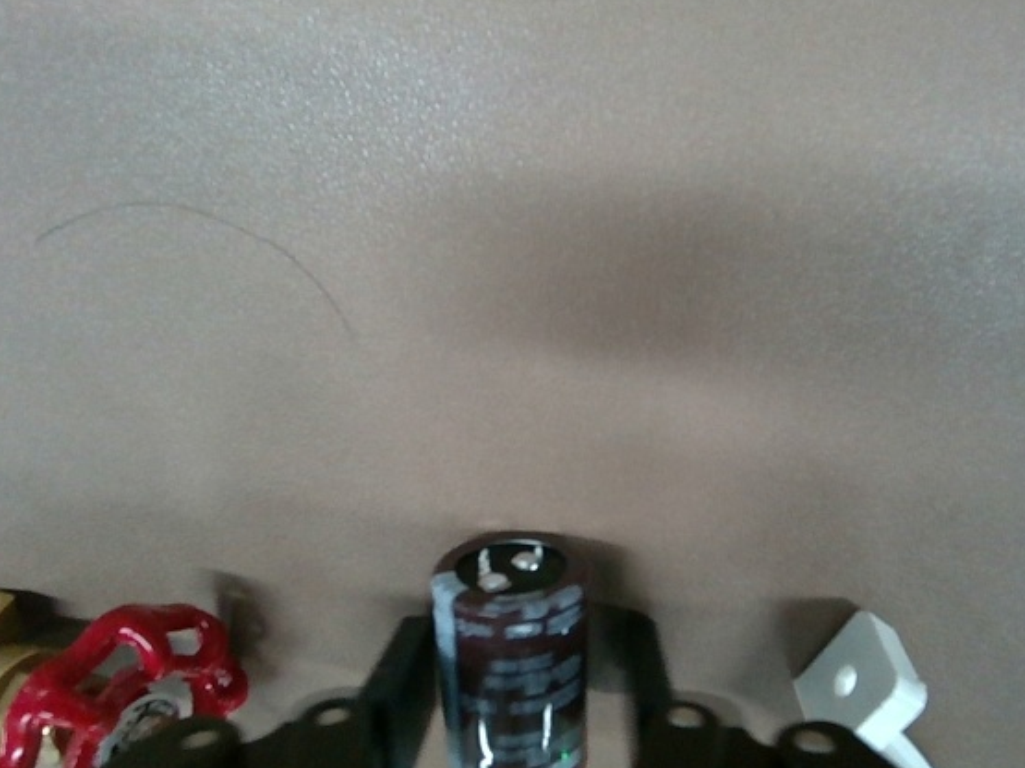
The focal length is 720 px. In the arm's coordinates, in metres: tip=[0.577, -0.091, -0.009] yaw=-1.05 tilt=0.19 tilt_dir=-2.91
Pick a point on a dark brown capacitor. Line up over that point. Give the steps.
Dark brown capacitor: at (510, 672)
Going straight down, the gripper lands at: (526, 683)
Gap right in the image ≈ 0.002 m
Gap up in the image ≈ 0.025 m
Image right, in the arm's axes = (cos(yaw), sin(yaw)) = (cos(-1.05), sin(-1.05)) = (0.498, -0.867)
Image up, in the arm's axes = (-sin(yaw), cos(yaw)) = (0.867, 0.498)
Move = gap right × image right + gap up × image up = 0.002 × (0.498, -0.867) + 0.025 × (0.867, 0.498) = (0.023, 0.011) m
Goal = tip + move = (0.577, -0.091) + (0.023, 0.011) = (0.600, -0.080) m
Length of the move = √(0.023² + 0.011²) = 0.025 m
Lined up to begin with (within 0.02 m)? 0.025 ≥ 0.02, so no
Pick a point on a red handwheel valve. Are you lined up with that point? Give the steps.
Red handwheel valve: at (113, 693)
Going straight down, the gripper lands at: (526, 683)
Gap right in the image ≈ -0.070 m
Gap up in the image ≈ 0.022 m
Image right, in the arm's axes = (cos(yaw), sin(yaw)) = (cos(-1.05), sin(-1.05)) = (0.498, -0.867)
Image up, in the arm's axes = (-sin(yaw), cos(yaw)) = (0.867, 0.498)
Move = gap right × image right + gap up × image up = -0.070 × (0.498, -0.867) + 0.022 × (0.867, 0.498) = (-0.016, 0.072) m
Goal = tip + move = (0.577, -0.091) + (-0.016, 0.072) = (0.561, -0.019) m
Length of the move = √((-0.016)² + 0.072²) = 0.074 m
Lined up (within 0.02 m)? 0.074 ≥ 0.02, so no
